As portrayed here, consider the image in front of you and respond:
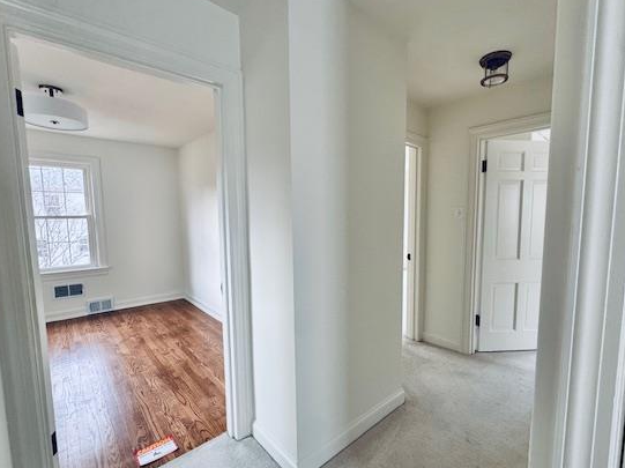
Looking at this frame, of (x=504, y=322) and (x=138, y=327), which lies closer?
(x=504, y=322)

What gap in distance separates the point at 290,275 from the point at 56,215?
4040 millimetres

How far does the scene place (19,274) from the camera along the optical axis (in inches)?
45.1

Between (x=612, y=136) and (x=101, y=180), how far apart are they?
5002mm

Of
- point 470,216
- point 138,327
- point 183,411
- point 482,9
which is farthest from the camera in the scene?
point 138,327

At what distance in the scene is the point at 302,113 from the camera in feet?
4.60

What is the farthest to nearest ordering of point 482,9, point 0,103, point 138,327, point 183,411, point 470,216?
point 138,327 → point 470,216 → point 183,411 → point 482,9 → point 0,103

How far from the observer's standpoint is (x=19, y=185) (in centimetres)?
117

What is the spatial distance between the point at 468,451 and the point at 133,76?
10.9 feet

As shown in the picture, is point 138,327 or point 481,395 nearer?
point 481,395

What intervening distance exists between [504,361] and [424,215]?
150 cm

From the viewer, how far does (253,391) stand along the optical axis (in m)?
1.77

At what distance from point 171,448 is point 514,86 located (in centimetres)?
349

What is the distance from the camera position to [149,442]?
70.5 inches

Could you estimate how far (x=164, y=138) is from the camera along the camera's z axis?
416cm

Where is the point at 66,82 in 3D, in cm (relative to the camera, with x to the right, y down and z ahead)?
(-190, -117, 246)

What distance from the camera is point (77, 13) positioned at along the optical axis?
124cm

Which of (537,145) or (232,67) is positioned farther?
(537,145)

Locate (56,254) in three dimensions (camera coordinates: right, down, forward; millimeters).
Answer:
(-3262, 276, 3967)

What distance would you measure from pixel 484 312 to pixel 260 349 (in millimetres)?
2165

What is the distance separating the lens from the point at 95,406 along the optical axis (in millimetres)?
2163

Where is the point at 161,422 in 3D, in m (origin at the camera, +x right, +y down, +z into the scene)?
(-0.99, 1.24, 1.97)

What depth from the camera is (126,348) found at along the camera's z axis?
3100 millimetres
